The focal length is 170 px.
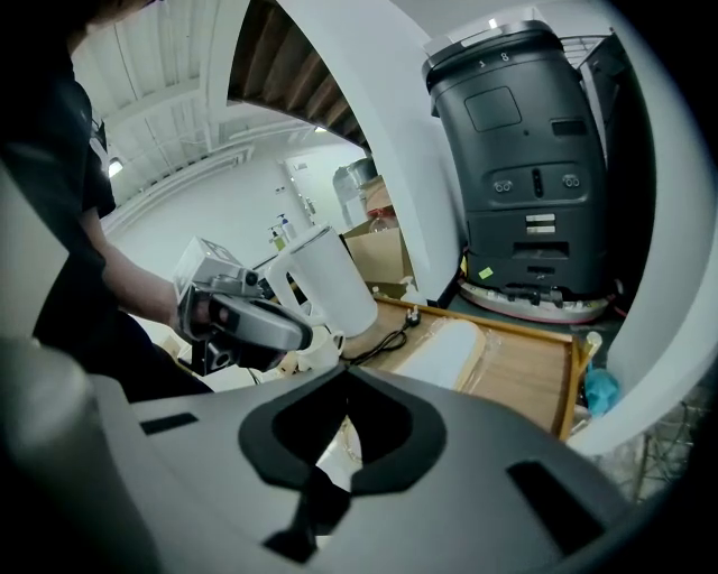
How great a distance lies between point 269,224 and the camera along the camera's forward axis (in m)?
2.78

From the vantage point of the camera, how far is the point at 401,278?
76.5cm

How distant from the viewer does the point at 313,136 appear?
2.85 meters

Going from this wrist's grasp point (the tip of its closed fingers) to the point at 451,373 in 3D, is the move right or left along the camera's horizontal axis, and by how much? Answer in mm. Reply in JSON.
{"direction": "right", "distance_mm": 147}

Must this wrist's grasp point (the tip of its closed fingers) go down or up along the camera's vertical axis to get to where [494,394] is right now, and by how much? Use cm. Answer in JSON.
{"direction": "down", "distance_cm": 9.2}

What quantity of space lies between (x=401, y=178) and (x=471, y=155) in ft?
0.87

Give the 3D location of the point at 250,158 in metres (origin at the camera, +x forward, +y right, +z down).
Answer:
(2.371, -1.821, -2.337)

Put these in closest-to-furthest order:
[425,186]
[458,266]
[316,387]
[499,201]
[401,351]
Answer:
[316,387] → [401,351] → [499,201] → [425,186] → [458,266]

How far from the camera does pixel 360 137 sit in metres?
2.02

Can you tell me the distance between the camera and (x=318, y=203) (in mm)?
3191

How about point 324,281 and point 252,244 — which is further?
point 252,244

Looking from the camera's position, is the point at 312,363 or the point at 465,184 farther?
the point at 465,184

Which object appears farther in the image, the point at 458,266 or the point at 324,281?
the point at 458,266

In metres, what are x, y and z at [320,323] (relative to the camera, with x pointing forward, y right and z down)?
(0.385, -0.072, 0.084)

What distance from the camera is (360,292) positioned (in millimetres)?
402

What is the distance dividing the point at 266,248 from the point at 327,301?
291.6 centimetres

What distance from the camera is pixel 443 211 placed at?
72.2cm

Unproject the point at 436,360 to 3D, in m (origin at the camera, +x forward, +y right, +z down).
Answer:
(0.233, 0.132, 0.113)

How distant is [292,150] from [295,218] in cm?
143.3

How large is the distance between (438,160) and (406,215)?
40.0 centimetres

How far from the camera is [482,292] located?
0.65 m

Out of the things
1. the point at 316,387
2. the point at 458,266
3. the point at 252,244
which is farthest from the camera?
the point at 252,244

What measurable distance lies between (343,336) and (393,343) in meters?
0.11

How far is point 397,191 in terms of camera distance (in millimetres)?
584

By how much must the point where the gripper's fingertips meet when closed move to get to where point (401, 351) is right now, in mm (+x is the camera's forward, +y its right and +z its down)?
(205, 104, 72)

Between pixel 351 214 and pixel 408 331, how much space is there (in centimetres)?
131.5

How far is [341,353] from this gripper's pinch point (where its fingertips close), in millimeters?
291
